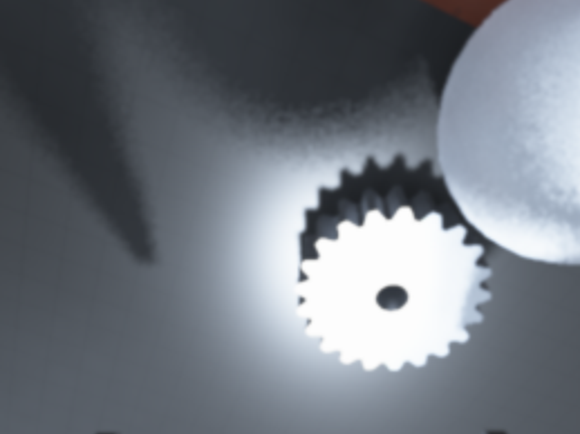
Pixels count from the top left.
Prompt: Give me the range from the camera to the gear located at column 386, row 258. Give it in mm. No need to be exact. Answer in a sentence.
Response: I'd estimate 129mm.

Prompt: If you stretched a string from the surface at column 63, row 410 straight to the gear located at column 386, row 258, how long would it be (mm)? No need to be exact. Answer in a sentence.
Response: I get 145mm.

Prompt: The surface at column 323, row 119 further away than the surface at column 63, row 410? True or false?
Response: false

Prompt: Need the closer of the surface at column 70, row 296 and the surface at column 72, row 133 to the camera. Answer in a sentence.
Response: It looks like the surface at column 72, row 133 is nearer.

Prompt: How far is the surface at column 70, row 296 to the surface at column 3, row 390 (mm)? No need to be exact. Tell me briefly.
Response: approx 60mm

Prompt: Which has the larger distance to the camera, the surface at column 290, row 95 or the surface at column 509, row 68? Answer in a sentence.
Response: The surface at column 290, row 95 is deeper.

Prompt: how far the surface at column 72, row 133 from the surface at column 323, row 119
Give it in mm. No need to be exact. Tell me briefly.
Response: approx 68mm

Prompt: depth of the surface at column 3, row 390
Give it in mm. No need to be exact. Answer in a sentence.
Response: That's 182mm.

